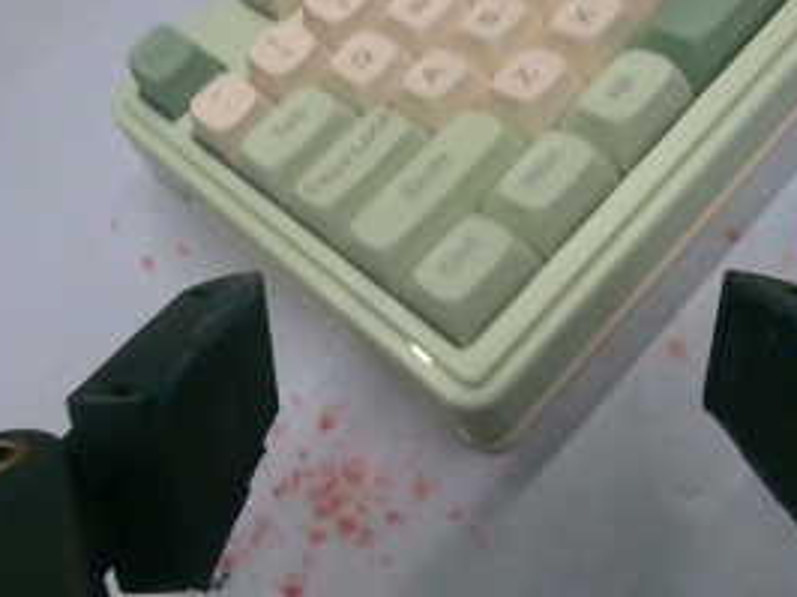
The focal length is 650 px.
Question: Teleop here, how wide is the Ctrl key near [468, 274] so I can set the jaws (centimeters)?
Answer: 2.1

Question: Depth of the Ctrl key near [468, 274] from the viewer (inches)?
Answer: 4.6

